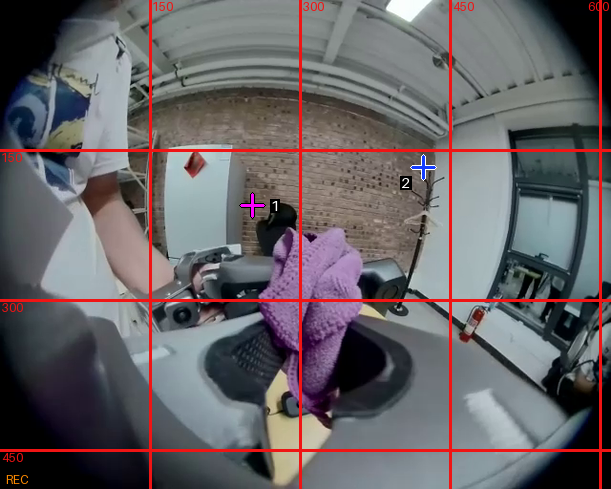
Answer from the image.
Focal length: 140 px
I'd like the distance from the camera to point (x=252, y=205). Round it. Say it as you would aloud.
One hundred fifty-one centimetres.
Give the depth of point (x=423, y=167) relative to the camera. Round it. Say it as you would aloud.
One hundred seventy centimetres.
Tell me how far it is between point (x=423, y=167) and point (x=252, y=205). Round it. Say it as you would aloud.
Two hundred forty-six centimetres.
